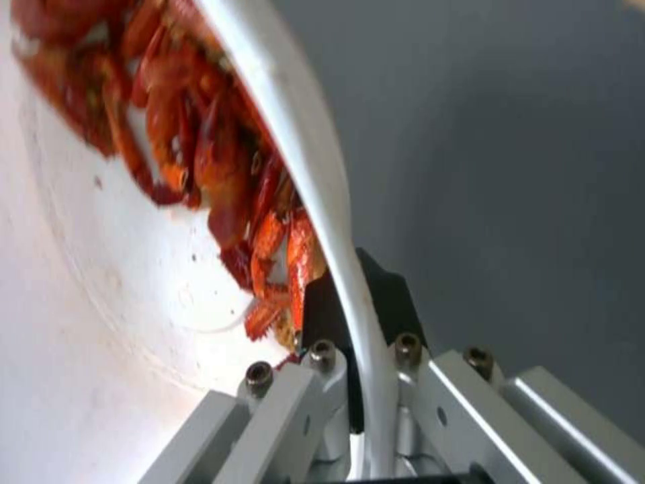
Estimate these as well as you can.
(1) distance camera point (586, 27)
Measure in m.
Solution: about 0.184 metres
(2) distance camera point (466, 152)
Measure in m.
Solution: about 0.257 metres
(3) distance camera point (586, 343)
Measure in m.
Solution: about 0.235 metres
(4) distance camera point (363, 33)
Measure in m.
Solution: about 0.293 metres
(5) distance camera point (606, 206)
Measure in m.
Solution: about 0.202 metres
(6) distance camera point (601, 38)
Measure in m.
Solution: about 0.181 metres
